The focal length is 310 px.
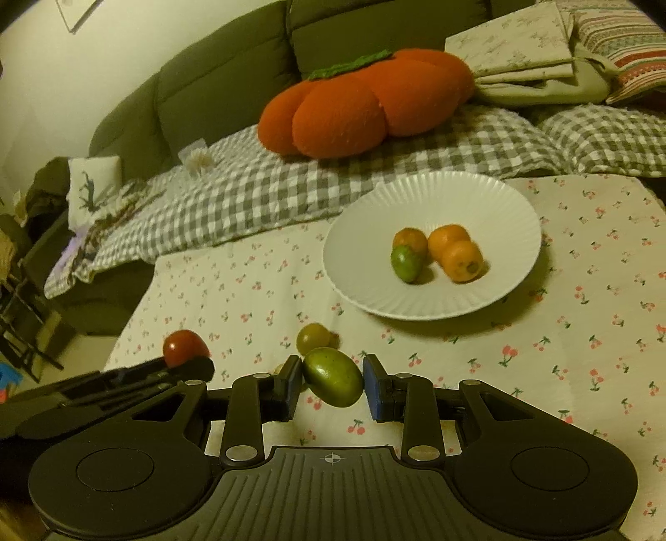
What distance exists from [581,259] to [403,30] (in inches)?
29.16

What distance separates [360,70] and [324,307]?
13.44 inches

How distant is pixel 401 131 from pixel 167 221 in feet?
1.466

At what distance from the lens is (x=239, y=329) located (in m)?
0.338

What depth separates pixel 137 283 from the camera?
0.642 metres

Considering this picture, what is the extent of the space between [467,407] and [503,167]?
0.349 meters

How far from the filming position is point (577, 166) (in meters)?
0.298

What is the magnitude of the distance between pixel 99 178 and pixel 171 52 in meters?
0.607

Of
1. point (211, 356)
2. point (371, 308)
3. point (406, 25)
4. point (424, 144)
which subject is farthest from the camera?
point (406, 25)

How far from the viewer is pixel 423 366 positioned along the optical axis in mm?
232

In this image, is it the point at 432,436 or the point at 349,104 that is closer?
the point at 432,436

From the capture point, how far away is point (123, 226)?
0.719m

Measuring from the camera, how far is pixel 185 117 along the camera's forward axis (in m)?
0.889

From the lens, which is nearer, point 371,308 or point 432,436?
point 432,436

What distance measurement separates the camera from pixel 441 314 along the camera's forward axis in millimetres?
210

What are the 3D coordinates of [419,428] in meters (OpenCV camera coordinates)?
(0.021, 0.034, 0.068)

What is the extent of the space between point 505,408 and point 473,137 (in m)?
0.400

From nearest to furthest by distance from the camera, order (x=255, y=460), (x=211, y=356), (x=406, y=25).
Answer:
(x=255, y=460) < (x=211, y=356) < (x=406, y=25)

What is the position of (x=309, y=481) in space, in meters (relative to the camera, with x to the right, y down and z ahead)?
(-0.004, 0.036, 0.050)

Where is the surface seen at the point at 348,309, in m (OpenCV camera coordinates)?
(0.014, 0.021, 0.298)

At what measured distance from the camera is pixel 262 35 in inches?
27.86

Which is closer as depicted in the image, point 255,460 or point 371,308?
point 255,460

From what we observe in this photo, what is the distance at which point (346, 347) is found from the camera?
272 millimetres
